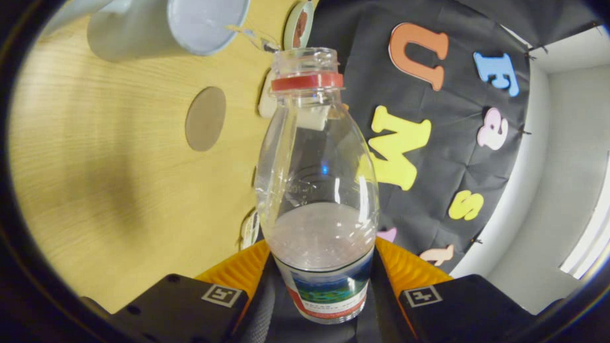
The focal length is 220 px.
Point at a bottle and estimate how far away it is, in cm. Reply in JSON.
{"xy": [315, 179], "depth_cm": 8.6}
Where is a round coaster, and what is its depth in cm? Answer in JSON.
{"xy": [207, 111], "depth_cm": 31.1}
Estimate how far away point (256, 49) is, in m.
0.392
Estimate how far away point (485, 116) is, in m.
0.910
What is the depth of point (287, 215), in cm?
9.0
